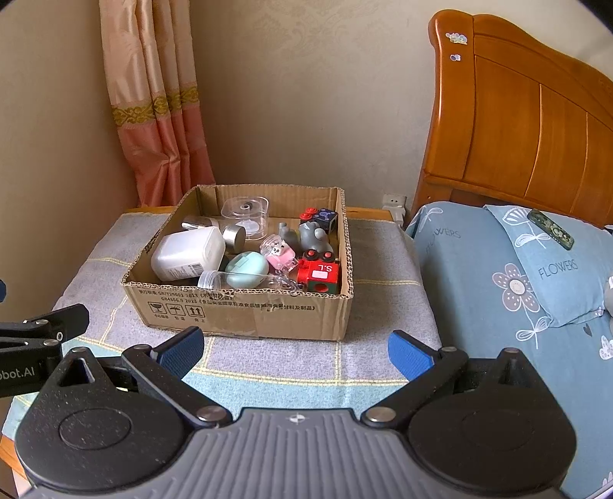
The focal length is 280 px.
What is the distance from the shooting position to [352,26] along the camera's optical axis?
677mm

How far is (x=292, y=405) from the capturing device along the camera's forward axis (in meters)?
0.255

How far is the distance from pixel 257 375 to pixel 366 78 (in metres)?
0.874

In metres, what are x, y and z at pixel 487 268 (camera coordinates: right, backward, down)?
(0.423, -0.575, 0.039)

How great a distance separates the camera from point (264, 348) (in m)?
0.306

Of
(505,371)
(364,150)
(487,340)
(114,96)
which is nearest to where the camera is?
(505,371)

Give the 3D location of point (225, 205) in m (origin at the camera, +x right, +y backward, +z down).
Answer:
(-0.130, -0.445, -0.072)

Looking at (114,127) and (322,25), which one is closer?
(114,127)

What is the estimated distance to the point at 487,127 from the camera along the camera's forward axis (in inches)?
25.44

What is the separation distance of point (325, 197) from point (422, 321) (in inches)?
9.85

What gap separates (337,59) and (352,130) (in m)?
0.246

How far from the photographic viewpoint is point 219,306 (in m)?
0.279

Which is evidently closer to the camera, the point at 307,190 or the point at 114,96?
the point at 307,190

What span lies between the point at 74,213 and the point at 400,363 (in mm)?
766

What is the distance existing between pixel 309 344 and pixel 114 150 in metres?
0.757

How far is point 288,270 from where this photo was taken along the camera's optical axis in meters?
0.363

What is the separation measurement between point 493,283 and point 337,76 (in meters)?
0.737

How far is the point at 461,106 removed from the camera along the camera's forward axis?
2.095 feet

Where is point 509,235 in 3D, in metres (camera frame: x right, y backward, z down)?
(0.546, -0.629, -0.044)

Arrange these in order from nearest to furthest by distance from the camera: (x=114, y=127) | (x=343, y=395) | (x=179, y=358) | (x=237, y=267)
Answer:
(x=179, y=358), (x=343, y=395), (x=237, y=267), (x=114, y=127)

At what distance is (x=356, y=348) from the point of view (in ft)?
1.020

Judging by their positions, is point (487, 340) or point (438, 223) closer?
point (487, 340)

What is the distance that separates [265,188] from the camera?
464 millimetres
